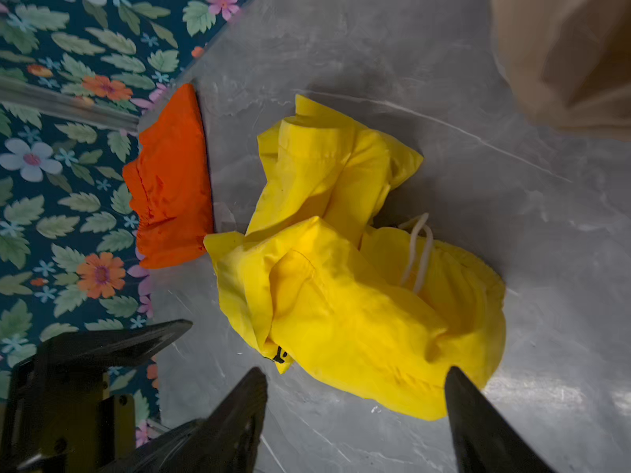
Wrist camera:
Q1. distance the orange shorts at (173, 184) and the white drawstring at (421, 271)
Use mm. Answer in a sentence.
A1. My estimate is 555 millimetres.

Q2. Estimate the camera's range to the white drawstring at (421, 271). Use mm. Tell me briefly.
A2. Close to 181 millimetres.

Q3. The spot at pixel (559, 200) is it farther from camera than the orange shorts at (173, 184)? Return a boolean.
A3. false

